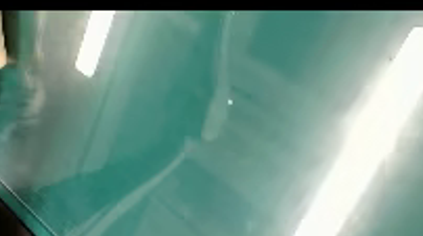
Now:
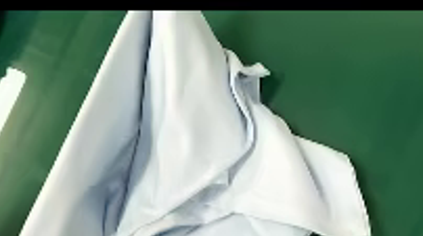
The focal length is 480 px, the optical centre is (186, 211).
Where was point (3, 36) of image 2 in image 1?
out of view
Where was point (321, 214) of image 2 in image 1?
out of view
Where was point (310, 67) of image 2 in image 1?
out of view
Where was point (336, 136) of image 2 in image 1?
out of view
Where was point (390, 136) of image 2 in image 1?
out of view
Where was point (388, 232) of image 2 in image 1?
out of view
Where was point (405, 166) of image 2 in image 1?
out of view
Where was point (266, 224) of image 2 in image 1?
out of view
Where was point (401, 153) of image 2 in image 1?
out of view
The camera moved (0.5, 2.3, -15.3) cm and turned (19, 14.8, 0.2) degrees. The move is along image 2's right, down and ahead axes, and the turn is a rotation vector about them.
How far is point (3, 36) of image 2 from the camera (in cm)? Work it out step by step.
Match in image 1: out of view, so can't triangulate
Depth: about 63.7 cm
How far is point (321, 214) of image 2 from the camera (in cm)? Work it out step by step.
Match in image 1: out of view, so can't triangulate
Depth: about 43.0 cm
